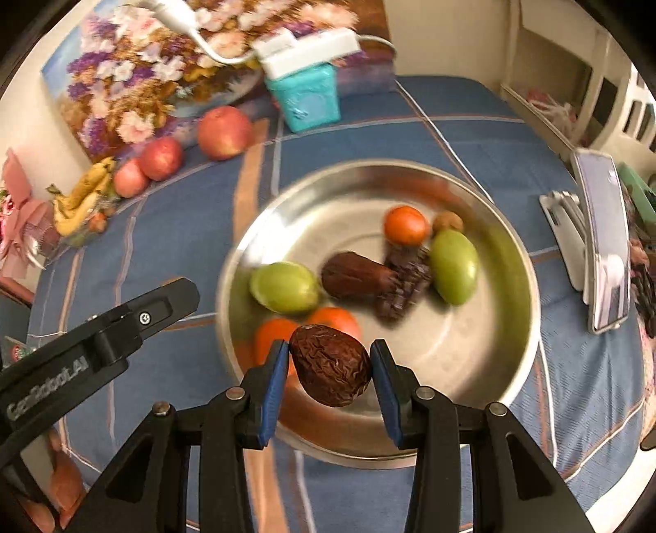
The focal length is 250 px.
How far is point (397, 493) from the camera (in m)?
0.124
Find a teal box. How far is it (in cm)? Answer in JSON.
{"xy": [306, 95], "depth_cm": 24.0}
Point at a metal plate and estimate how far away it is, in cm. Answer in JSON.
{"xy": [474, 350], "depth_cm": 15.5}
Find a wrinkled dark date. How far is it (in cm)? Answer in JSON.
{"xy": [333, 365], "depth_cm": 10.3}
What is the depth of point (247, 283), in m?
0.192
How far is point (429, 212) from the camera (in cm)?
20.0
